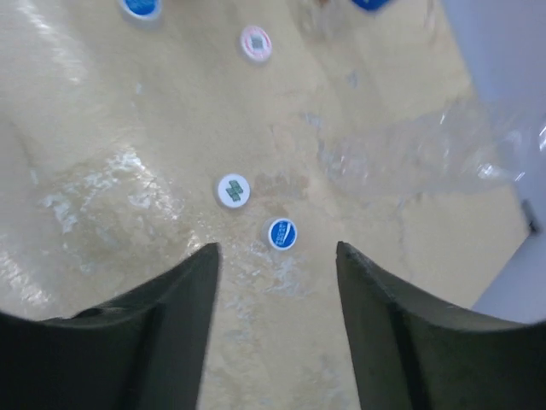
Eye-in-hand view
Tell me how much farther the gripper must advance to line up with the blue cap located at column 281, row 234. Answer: Around 9.5 cm to go.
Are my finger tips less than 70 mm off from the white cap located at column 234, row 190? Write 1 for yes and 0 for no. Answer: 0
